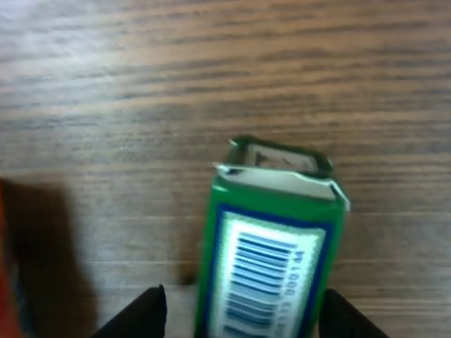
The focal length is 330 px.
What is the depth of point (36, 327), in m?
0.115
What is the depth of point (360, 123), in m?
0.084
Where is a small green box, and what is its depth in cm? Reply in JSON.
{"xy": [270, 253], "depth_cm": 5.9}
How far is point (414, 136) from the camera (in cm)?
8.4
